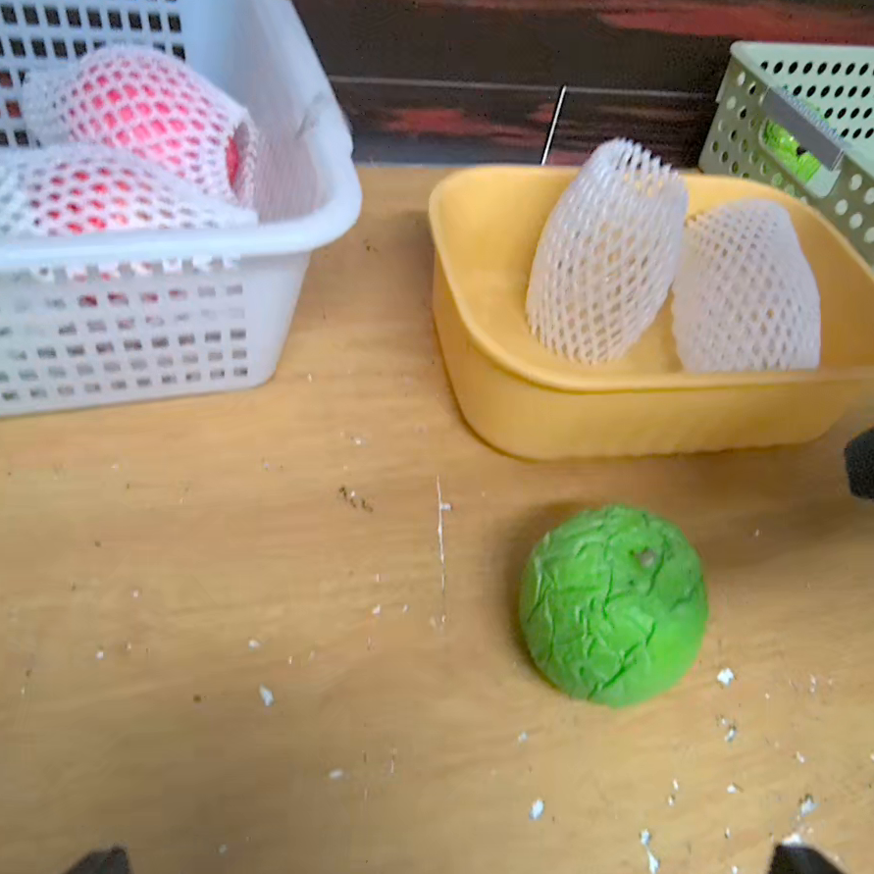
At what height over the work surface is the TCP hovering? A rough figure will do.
~139 millimeters

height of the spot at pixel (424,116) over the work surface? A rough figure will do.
~17 millimeters

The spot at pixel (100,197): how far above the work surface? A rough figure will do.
~75 millimeters

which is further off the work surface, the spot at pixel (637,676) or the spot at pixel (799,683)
the spot at pixel (637,676)

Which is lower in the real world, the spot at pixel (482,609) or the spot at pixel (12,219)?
the spot at pixel (482,609)

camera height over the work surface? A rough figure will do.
~244 millimeters

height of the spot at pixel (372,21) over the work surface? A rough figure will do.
~72 millimeters

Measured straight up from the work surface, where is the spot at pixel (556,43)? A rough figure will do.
~67 millimeters

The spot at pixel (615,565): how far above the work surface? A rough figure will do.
~58 millimeters

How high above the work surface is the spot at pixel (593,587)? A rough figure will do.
~54 millimeters

